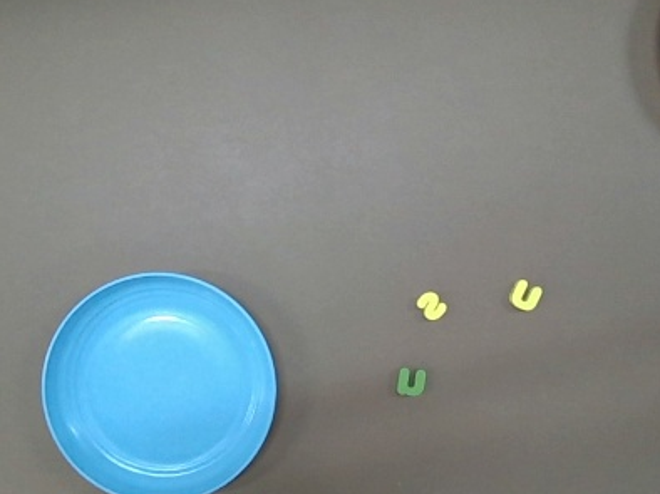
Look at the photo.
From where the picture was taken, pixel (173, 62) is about 22.3 inches away.
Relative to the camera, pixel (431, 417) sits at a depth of 22.6 inches.
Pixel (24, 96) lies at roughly 21.9 inches from the camera.
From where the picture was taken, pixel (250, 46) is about 22.4 inches away.
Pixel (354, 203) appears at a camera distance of 22.5 inches.
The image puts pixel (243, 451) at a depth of 21.5 inches.
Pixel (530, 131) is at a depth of 23.0 inches.
